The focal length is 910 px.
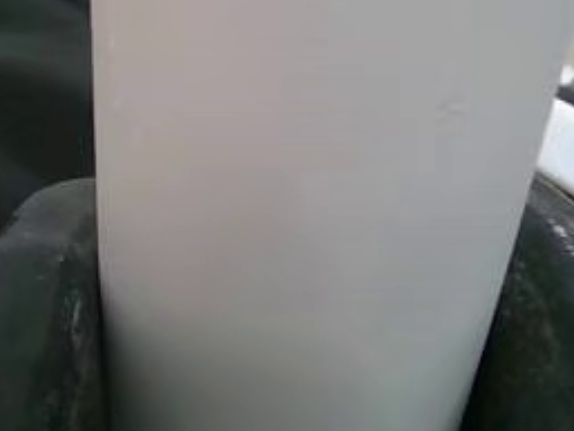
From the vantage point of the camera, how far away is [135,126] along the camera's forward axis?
0.211 feet

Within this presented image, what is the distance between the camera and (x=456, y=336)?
7.1 centimetres

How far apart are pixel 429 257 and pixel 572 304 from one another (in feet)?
0.038

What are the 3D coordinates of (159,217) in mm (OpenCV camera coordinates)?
(-9, 0, 66)

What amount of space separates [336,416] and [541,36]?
0.031 m

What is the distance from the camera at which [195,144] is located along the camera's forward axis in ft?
0.203

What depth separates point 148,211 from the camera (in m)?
0.066

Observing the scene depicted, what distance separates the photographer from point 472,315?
0.232 ft

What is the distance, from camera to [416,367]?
0.231ft

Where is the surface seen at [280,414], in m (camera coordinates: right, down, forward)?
(-0.001, 0.015, 0.070)

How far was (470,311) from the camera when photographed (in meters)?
0.070

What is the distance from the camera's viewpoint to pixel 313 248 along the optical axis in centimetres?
6.3

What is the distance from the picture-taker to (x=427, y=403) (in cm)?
7.3

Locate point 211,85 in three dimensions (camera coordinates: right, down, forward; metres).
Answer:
(-0.005, -0.009, 0.060)

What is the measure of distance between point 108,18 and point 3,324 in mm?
23

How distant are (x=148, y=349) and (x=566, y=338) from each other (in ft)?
0.100
